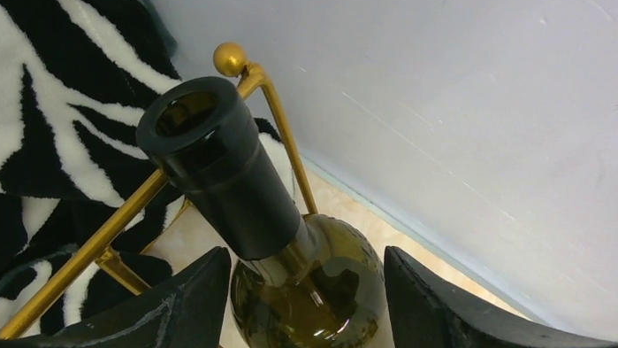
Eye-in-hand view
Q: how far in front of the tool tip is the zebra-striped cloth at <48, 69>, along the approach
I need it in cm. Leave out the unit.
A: 13.9
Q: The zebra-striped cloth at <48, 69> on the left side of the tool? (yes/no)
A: Yes.
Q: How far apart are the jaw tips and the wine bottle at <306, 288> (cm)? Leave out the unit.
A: 1.3
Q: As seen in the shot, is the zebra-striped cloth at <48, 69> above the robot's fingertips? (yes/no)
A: Yes.
